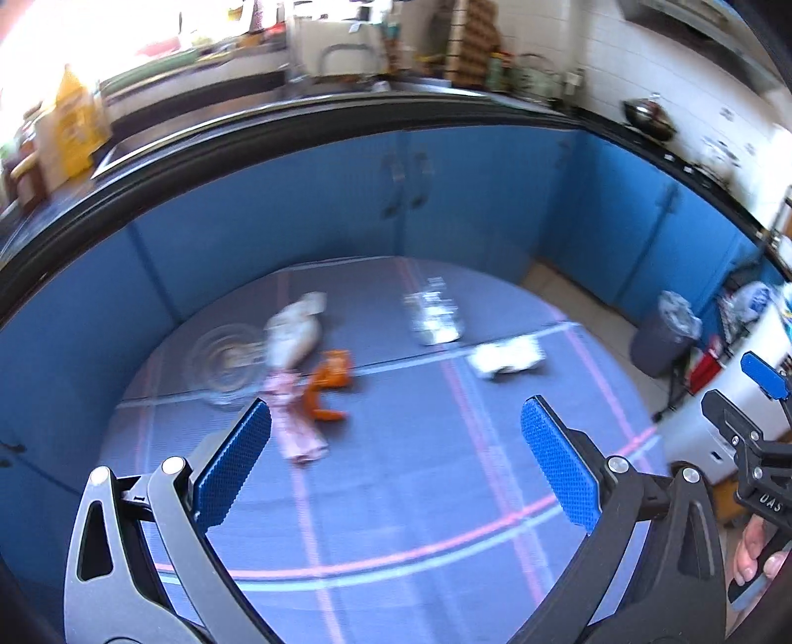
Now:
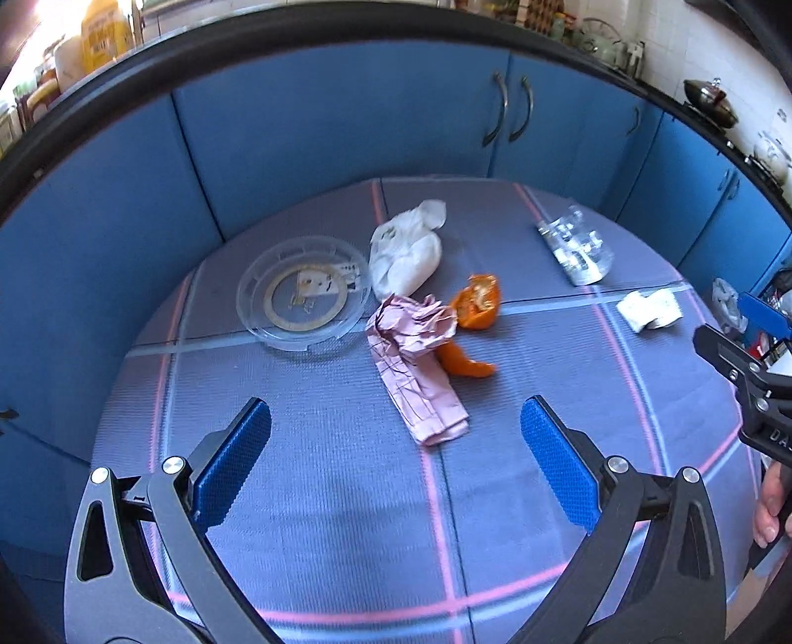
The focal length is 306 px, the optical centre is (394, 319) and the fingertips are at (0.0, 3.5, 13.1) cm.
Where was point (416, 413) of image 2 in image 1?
[290, 443]
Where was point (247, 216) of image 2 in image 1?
[193, 304]
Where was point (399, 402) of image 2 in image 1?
[280, 435]
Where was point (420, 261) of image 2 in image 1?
[298, 342]
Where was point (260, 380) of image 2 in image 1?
[203, 423]
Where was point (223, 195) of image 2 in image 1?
[173, 292]
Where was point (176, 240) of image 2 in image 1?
[143, 325]
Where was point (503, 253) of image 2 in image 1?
[373, 325]
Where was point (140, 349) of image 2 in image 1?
[126, 402]
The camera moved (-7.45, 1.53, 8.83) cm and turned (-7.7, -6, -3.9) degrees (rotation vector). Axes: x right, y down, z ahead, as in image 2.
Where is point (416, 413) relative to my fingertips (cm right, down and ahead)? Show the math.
Match in image 1: (290, 443)
Lens distortion: too large to triangulate
Depth by eye ≈ 14.7 cm
Right of the camera ≈ 1.1 cm
Down from the camera ≈ 4.7 cm
From the fingertips = (right, down, depth) − fingertips = (1.1, 4.7, 14.7) − (0.0, 3.5, 13.1) = (1.1, 1.2, 1.6) cm
Would the fingertips close on that exact spot? maybe
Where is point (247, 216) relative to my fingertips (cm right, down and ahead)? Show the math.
Match in image 1: (193, 304)
Lens distortion: too large to triangulate
Depth by eye ≈ 23.5 cm
Right of the camera ≈ -12.8 cm
Down from the camera ≈ -9.0 cm
From the fingertips = (right, down, depth) − fingertips = (-12.8, -9.0, 23.5) − (0.0, 3.5, 13.1) = (-12.8, -12.5, 10.4) cm
Would the fingertips close on that exact spot? no
